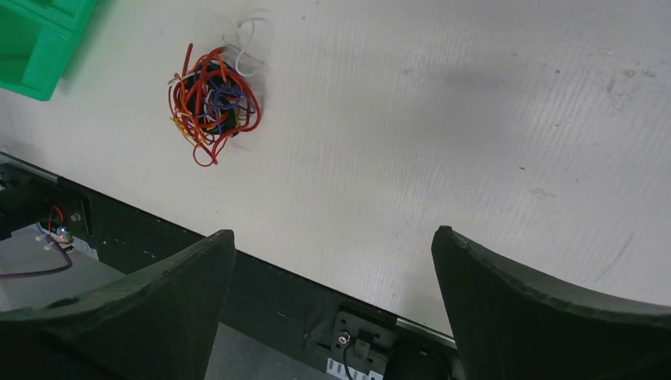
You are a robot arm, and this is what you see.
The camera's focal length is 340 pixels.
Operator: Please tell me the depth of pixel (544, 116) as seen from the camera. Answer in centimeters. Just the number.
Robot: 24.2
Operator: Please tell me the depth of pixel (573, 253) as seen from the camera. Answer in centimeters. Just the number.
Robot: 26.5
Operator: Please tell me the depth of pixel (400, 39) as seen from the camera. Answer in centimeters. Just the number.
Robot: 26.1
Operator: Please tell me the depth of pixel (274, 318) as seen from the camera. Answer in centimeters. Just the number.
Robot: 43.2
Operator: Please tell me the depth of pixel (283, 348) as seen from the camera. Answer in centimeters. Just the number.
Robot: 44.4
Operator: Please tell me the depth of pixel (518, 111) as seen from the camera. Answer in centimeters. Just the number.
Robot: 24.6
